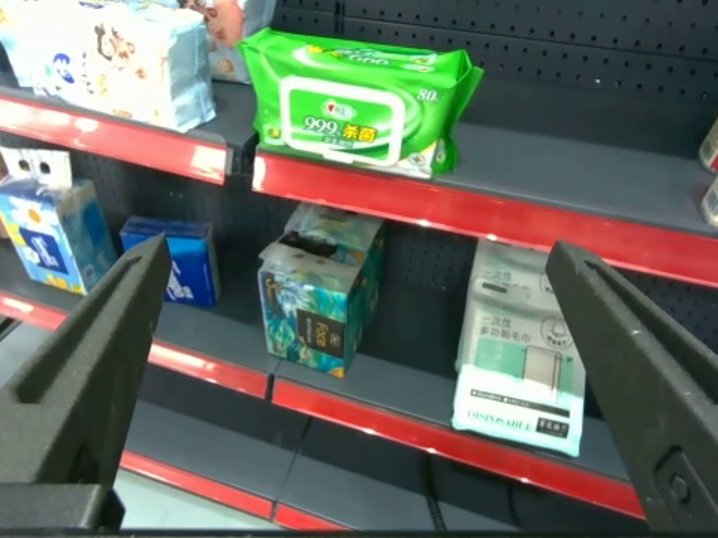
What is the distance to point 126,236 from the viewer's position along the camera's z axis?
2.462 feet

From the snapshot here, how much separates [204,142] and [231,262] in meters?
0.44

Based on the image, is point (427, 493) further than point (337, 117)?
Yes

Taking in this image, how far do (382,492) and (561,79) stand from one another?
0.78 m

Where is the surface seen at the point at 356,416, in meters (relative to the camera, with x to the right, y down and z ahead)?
(-0.005, 0.216, 0.720)

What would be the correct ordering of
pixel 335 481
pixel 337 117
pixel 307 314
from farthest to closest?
pixel 335 481
pixel 307 314
pixel 337 117

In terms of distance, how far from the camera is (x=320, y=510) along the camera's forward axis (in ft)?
3.04

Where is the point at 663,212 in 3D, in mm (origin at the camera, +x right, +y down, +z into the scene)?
(269, -50, 459)

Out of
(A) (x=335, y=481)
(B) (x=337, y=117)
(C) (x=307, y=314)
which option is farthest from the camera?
(A) (x=335, y=481)

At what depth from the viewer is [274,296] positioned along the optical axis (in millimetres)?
676

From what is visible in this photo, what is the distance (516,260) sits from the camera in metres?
0.81

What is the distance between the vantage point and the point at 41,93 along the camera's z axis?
523 millimetres

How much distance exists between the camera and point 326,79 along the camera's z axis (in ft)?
1.39

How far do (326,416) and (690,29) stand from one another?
0.67 m

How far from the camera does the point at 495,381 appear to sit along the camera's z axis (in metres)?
0.71

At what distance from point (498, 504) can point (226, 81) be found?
899 mm

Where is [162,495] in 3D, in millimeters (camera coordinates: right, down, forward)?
(-406, 467, 980)

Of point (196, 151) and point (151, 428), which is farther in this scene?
point (151, 428)

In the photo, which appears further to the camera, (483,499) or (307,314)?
(483,499)

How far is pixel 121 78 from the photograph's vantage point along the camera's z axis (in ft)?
1.56

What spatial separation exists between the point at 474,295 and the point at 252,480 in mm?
564

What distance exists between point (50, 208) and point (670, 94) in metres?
0.85

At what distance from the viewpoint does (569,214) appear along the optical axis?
0.46 m
